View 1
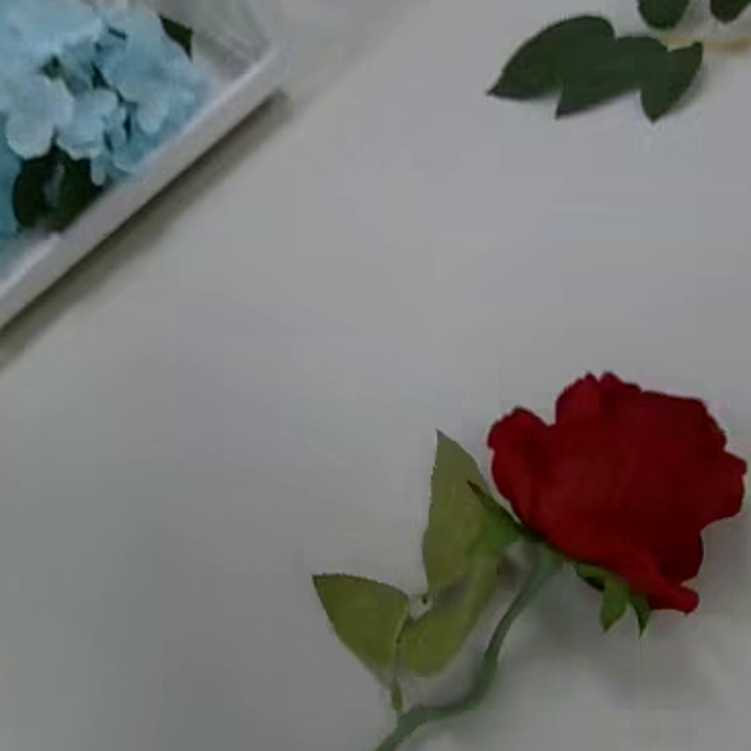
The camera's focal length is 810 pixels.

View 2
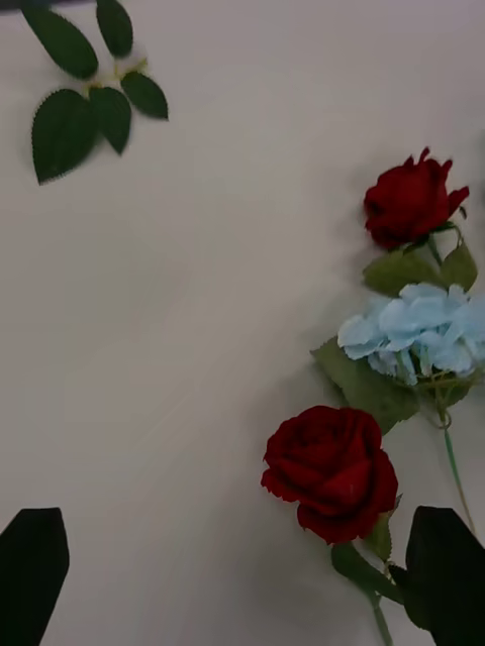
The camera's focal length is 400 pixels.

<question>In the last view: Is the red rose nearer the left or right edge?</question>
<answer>Right.</answer>
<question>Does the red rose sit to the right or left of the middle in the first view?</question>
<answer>Right.</answer>
